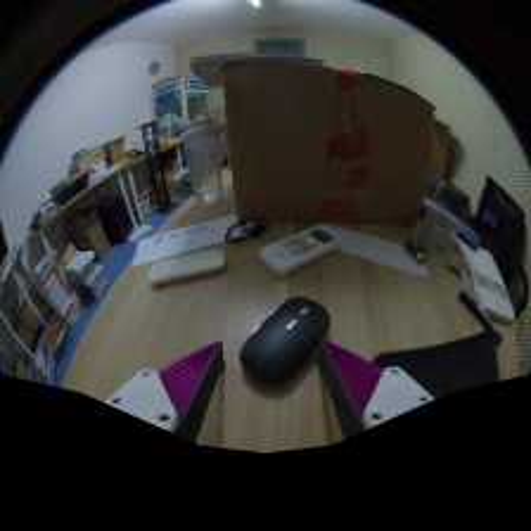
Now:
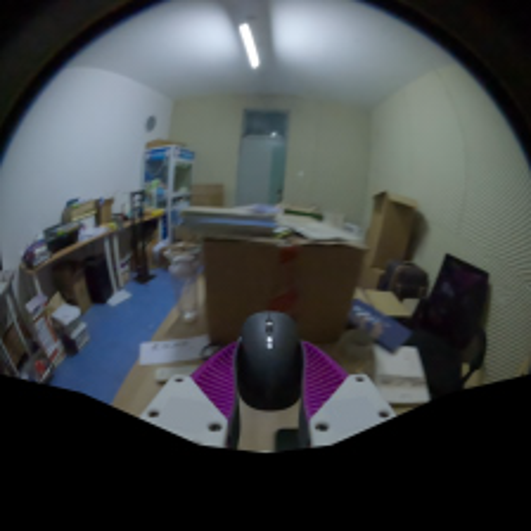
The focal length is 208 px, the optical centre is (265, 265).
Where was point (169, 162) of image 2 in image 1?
[180, 94]
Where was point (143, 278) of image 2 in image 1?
[165, 208]
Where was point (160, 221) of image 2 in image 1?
[178, 150]
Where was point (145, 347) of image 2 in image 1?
[144, 243]
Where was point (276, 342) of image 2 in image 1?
moved
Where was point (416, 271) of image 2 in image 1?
[457, 192]
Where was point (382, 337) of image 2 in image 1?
[461, 229]
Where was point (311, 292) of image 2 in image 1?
[385, 138]
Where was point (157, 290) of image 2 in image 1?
hidden
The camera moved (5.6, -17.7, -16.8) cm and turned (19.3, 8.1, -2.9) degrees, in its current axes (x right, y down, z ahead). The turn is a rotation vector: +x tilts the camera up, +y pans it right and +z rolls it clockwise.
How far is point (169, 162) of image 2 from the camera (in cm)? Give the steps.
Match in image 1: (180, 94)
Lens distortion: too large to triangulate
Depth: about 285.0 cm
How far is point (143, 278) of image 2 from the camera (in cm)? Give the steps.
Match in image 1: (165, 208)
Lens distortion: too large to triangulate
Depth: about 231.7 cm
